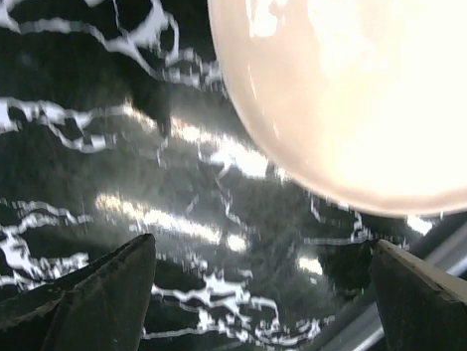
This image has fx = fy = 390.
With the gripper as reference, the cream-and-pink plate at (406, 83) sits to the right.
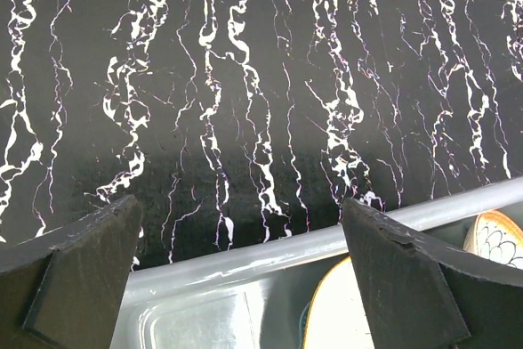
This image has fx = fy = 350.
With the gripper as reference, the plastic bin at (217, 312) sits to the left.
